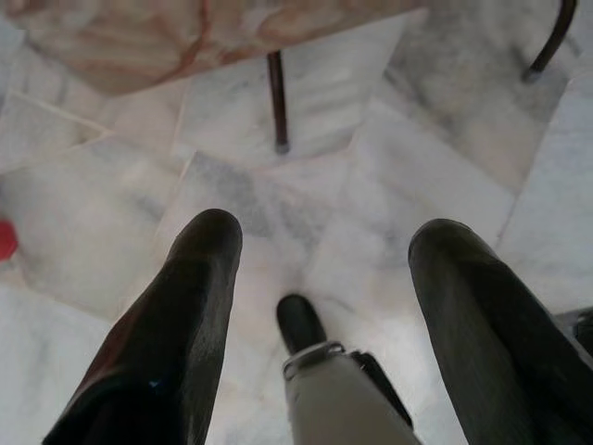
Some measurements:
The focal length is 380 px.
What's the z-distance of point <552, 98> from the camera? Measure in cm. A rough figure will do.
Close to 69 cm.
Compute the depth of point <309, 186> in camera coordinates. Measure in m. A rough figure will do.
The depth is 0.67 m.
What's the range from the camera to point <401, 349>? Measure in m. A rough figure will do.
Its depth is about 0.66 m.
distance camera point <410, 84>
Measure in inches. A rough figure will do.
27 in from the camera.
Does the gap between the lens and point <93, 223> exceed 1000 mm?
nope
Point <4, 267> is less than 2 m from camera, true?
yep
